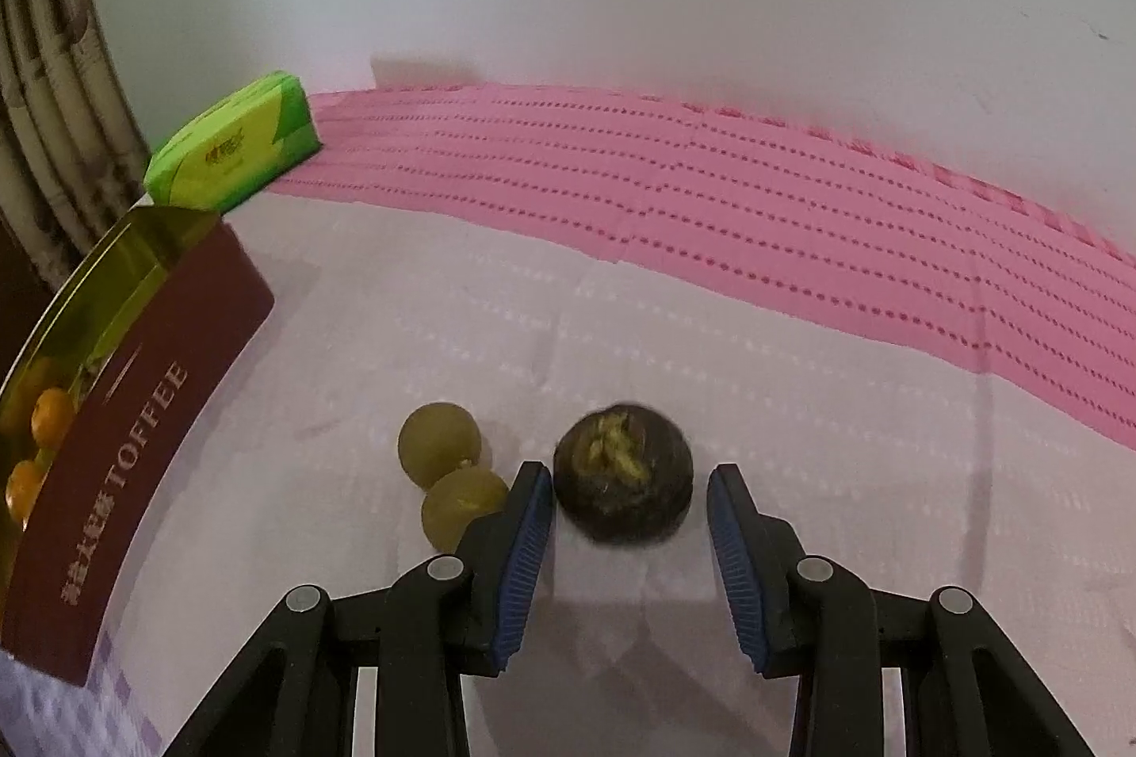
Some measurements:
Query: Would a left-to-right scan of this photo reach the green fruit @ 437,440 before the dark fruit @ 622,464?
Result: yes
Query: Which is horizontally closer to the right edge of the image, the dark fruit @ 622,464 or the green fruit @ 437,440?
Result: the dark fruit
